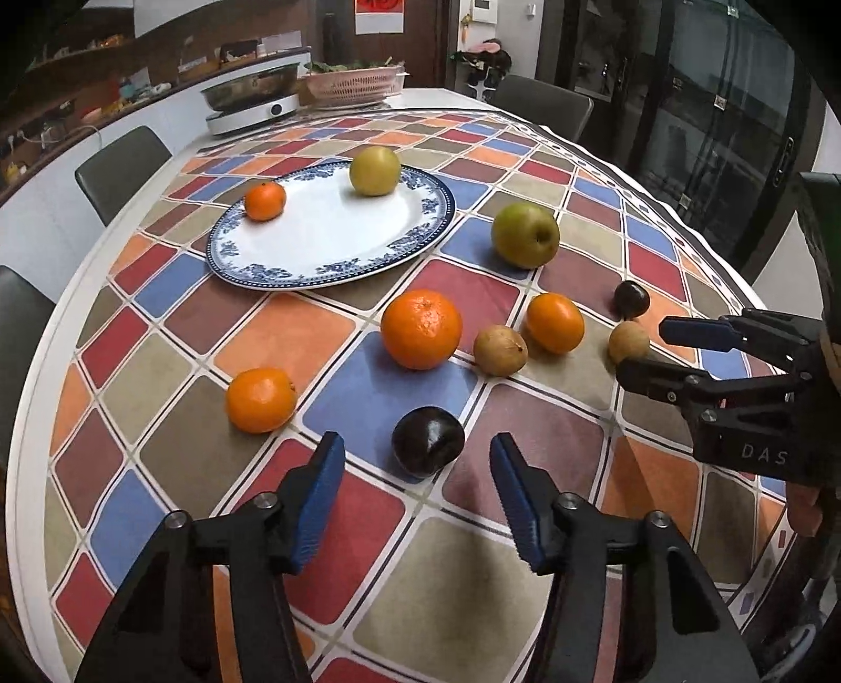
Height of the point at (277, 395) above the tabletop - 0.02 meters
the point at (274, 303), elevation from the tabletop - 0.00 meters
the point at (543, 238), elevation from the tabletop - 0.03 meters
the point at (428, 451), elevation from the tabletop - 0.02 meters
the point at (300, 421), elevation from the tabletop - 0.00 meters
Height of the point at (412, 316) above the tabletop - 0.03 meters
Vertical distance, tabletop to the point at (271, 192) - 0.03 meters
